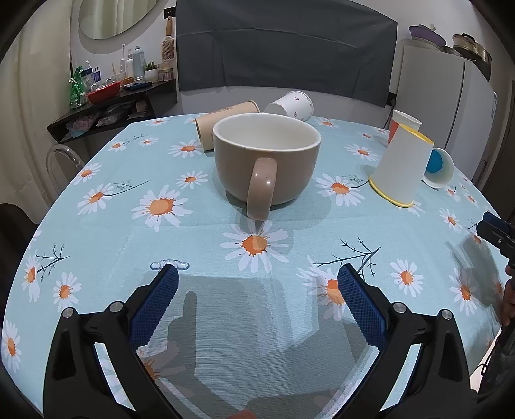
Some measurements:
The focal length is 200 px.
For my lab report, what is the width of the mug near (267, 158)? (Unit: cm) ~8.5 centimeters
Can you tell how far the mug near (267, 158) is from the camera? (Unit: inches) ~5.4 inches
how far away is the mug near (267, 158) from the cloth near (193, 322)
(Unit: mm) ~122 millimeters
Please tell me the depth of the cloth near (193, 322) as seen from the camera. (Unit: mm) ~109 millimeters
